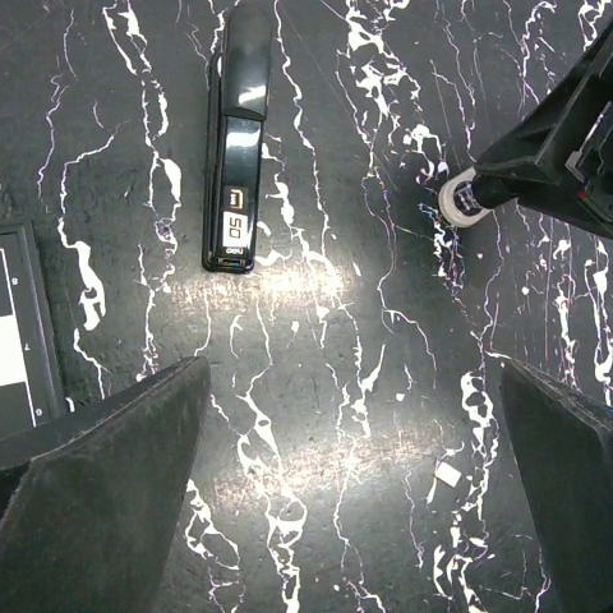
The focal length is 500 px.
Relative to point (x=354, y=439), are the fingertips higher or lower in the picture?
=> higher
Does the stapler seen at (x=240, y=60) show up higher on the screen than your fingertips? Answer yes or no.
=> yes
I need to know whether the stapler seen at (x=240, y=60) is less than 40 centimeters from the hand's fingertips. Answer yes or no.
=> yes
